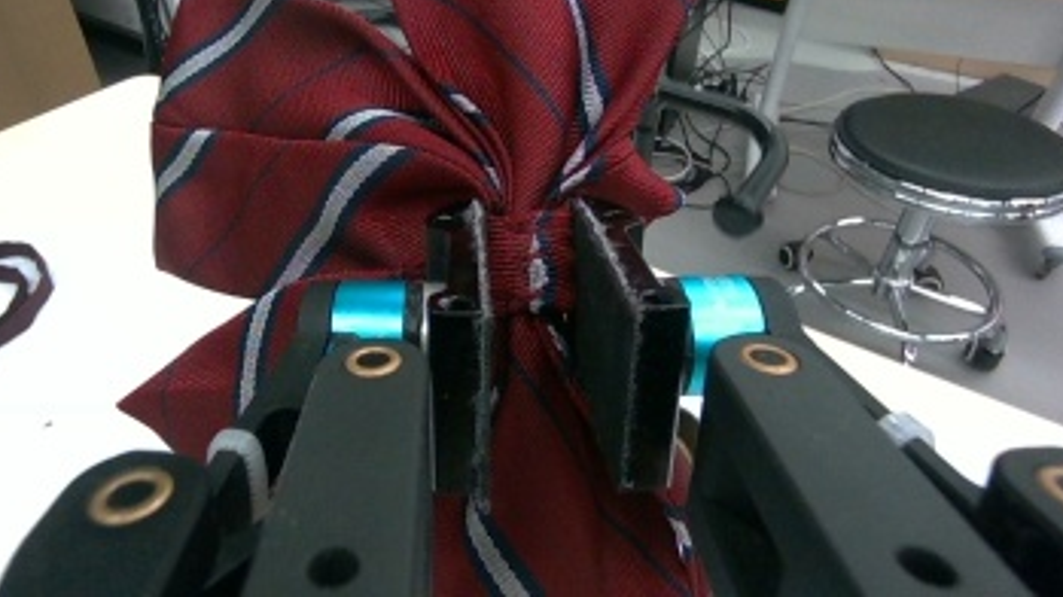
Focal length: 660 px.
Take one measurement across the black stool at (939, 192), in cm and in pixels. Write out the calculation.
True size ~ 41.8 cm
Endpoints: (876, 330), (981, 103)
Size in pixels = sqrt((981 - 876)**2 + (330 - 103)**2) = 250 px
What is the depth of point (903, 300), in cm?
113.8
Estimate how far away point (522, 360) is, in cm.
9.7
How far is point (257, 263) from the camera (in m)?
0.130
